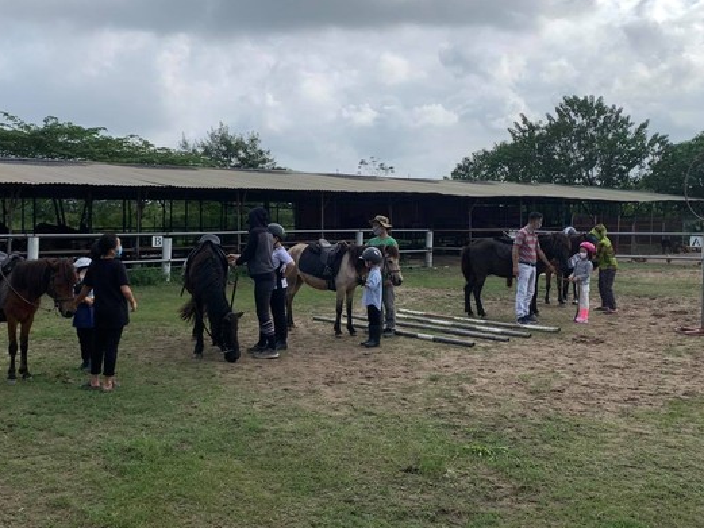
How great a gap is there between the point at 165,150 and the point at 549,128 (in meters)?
24.0

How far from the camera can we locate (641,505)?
13.3 ft

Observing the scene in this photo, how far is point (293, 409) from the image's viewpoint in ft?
19.3

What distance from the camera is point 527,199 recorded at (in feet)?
88.8

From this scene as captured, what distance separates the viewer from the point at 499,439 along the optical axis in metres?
5.18

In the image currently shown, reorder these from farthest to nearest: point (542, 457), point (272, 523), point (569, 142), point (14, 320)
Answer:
point (569, 142), point (14, 320), point (542, 457), point (272, 523)

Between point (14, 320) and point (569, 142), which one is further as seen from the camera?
point (569, 142)

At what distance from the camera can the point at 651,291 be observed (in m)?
15.3

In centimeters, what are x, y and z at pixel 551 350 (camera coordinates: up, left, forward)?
(-104, -242, 857)

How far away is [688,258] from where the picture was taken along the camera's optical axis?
15.2 m

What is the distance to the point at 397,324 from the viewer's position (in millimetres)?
10238

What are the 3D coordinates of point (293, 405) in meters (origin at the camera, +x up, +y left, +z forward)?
(-1.21, 0.50, 6.01)

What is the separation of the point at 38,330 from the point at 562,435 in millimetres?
7087

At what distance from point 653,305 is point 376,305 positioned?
684 cm

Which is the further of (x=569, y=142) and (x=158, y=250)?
(x=569, y=142)

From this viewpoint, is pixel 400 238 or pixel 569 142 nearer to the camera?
pixel 400 238

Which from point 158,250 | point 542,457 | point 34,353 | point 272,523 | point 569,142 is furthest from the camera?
point 569,142

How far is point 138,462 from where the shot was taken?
4.61m

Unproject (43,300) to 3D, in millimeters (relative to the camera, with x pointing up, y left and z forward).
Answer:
(-644, 5447, 12222)

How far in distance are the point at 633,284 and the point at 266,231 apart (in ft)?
38.9

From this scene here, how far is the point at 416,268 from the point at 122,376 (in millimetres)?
13780

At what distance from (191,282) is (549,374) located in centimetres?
394

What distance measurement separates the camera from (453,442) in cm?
511
